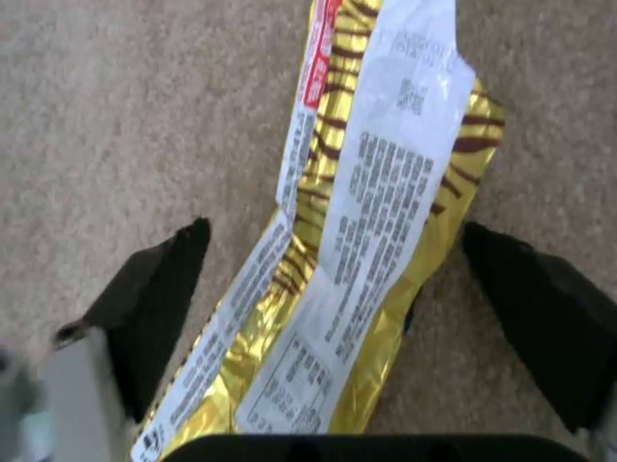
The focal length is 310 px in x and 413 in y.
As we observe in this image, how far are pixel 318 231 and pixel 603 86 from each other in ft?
0.427

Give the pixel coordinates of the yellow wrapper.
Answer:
(359,211)

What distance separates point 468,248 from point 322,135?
0.069m

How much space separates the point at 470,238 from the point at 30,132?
0.273m

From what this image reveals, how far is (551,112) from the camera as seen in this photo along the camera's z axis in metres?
0.137

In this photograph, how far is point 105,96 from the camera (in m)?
0.201

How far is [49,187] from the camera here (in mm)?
199

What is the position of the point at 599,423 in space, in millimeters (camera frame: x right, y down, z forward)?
(66, 33, 71)

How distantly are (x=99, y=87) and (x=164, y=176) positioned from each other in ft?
0.249

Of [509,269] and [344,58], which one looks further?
[344,58]

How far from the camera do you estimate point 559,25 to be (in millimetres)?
143

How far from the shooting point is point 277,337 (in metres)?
0.130

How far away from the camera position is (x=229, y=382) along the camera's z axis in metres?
0.131

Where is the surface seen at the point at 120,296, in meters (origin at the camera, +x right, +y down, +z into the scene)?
(-0.046, 0.012, 0.076)

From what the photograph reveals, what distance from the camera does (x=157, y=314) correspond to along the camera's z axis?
0.084m

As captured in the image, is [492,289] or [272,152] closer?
[492,289]

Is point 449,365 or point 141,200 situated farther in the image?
point 141,200

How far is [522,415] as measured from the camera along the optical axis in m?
0.122
